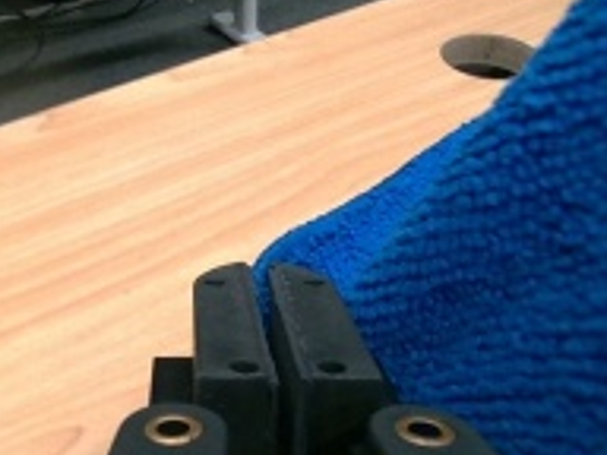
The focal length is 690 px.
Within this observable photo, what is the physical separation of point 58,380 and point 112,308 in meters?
0.03

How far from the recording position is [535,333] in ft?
0.32

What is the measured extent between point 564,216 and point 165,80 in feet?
0.90

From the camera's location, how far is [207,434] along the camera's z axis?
67mm

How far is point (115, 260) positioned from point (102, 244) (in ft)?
0.03

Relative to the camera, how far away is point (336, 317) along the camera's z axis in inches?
3.59

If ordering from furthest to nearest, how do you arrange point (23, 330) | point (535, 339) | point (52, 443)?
point (23, 330) → point (52, 443) → point (535, 339)

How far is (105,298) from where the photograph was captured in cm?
23.4

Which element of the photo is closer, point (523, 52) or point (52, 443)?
point (52, 443)

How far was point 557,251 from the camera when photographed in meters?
0.11

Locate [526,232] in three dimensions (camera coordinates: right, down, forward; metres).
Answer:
(0.034, 0.001, 0.115)

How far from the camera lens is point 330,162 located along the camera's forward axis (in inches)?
11.95

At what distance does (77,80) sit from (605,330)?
1673 millimetres

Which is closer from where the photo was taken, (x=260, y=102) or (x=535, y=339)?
(x=535, y=339)

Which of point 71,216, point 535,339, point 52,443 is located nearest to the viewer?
point 535,339

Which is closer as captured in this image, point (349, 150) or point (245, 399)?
point (245, 399)

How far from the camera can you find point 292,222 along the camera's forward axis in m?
0.27

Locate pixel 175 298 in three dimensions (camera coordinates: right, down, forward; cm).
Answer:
(-4.5, 2.5, 23.7)

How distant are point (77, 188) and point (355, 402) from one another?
0.23 metres

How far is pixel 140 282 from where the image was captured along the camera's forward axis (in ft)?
0.79

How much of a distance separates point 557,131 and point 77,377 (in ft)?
0.52

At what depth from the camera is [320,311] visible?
3.66 inches

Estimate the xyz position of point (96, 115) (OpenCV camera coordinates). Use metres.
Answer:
(-0.100, -0.054, 0.323)
